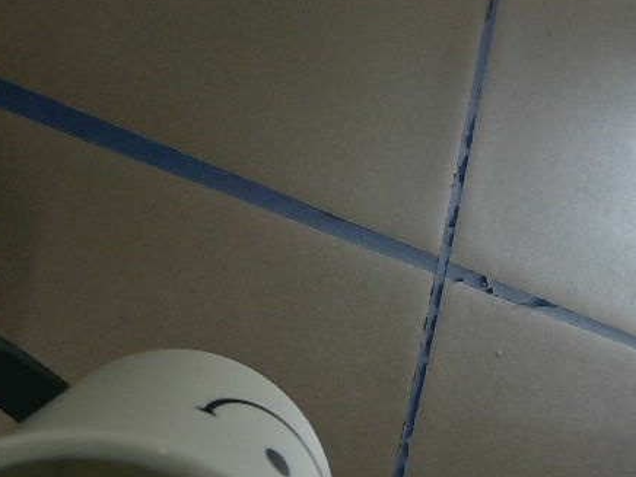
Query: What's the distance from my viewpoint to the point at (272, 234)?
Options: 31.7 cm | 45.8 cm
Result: 31.7 cm
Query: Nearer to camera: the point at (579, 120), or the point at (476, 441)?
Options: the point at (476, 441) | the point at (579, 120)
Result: the point at (476, 441)
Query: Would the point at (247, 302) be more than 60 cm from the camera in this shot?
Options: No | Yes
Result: No
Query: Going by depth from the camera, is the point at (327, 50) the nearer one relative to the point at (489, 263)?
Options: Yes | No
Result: Yes
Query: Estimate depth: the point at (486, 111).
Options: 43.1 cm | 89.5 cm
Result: 43.1 cm
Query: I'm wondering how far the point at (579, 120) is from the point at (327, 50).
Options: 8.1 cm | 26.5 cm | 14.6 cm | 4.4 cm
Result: 26.5 cm
